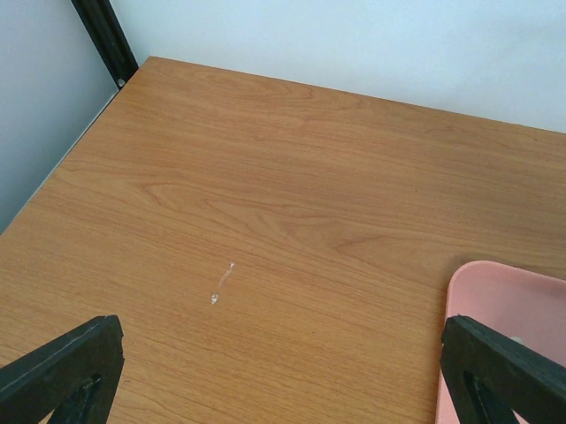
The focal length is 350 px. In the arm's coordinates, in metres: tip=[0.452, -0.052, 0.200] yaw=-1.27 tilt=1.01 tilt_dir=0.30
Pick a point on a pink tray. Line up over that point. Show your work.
Pink tray: pixel (519, 302)
Where the gripper would land: (285, 398)
Gap right in the picture ~ 0.192 m
Gap up in the picture ~ 0.068 m
Picture right, in the arm's axes = (cos(yaw), sin(yaw)) = (cos(-1.27), sin(-1.27)) = (0.296, -0.955)
Picture up, in the arm's axes = (-sin(yaw), cos(yaw)) = (0.955, 0.296)
Move = gap right * picture right + gap up * picture up = 0.192 * (0.296, -0.955) + 0.068 * (0.955, 0.296) = (0.122, -0.163) m
New position = tip + move = (0.452, -0.052) + (0.122, -0.163) = (0.574, -0.215) m
Length of the move = sqrt(0.122**2 + (-0.163)**2) = 0.204 m
Lined up before moving (within 0.02 m)? 0.204 >= 0.02, so no
